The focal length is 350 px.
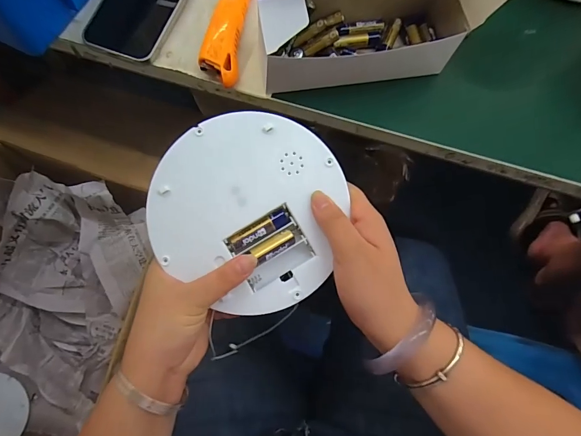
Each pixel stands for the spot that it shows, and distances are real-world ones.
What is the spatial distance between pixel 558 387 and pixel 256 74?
2.404 feet

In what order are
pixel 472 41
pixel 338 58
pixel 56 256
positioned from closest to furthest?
pixel 338 58 → pixel 472 41 → pixel 56 256

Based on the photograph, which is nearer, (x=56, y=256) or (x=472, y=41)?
(x=472, y=41)

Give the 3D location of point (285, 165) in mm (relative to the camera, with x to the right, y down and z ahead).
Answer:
(-5, -41, 270)

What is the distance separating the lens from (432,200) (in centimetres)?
100.1

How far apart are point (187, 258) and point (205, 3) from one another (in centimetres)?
27.9

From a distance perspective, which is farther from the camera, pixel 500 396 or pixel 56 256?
pixel 56 256

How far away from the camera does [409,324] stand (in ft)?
0.81

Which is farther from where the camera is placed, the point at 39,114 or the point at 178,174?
the point at 39,114

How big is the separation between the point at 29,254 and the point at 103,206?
18.3cm

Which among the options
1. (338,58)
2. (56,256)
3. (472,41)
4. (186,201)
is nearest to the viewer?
(186,201)

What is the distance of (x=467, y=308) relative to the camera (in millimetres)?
1052

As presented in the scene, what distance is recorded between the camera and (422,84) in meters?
0.37

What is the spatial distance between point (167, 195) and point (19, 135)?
0.34 m

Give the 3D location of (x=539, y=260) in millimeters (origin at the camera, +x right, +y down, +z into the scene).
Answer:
(646, 112, 993)

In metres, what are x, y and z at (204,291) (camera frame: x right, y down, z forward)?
(-0.061, 0.051, 0.242)

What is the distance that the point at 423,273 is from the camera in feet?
1.51

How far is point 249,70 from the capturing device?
0.34 m

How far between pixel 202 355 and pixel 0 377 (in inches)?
24.44

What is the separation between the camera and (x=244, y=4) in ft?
1.15

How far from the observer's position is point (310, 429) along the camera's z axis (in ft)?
1.20

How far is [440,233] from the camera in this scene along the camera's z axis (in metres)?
1.02

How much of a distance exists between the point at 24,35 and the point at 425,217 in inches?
37.27
